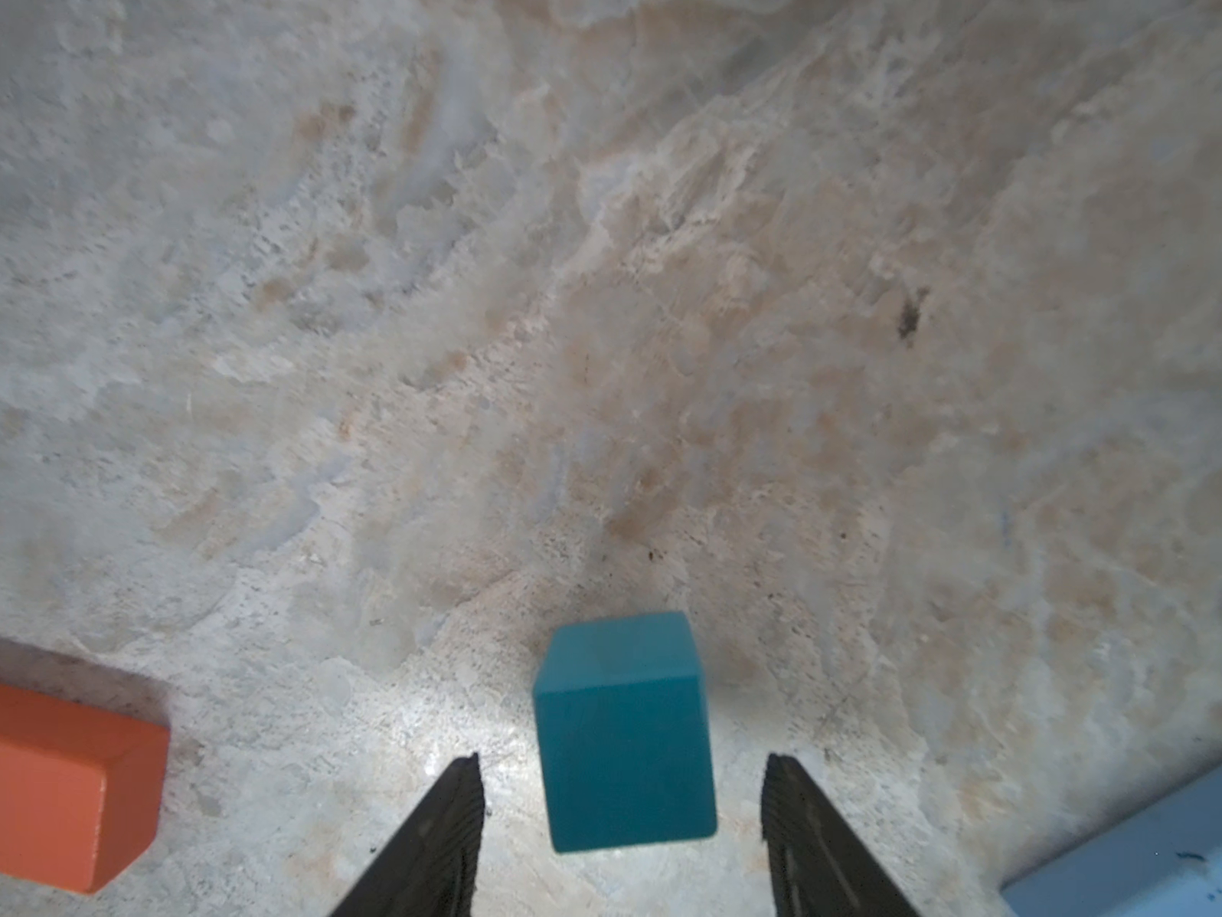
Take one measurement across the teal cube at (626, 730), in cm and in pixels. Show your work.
Real size ≈ 2.9 cm
Opposite edges: (538, 740), (707, 722)
Size in the image = √((707 − 538)² + (740 − 722)²) = 170 px
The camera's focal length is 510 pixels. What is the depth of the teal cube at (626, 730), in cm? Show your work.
Depth = focal length × real size ÷ size in the image = 510 × 2.9 ÷ 170 = 8.7 cm
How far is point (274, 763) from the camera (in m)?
0.122
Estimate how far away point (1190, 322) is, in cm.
10.6
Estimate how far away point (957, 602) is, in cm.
11.4
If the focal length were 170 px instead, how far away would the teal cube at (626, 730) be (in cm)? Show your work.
Depth = focal length × real size ÷ size in the image = 170 × 2.9 ÷ 170 = 2.9 cm
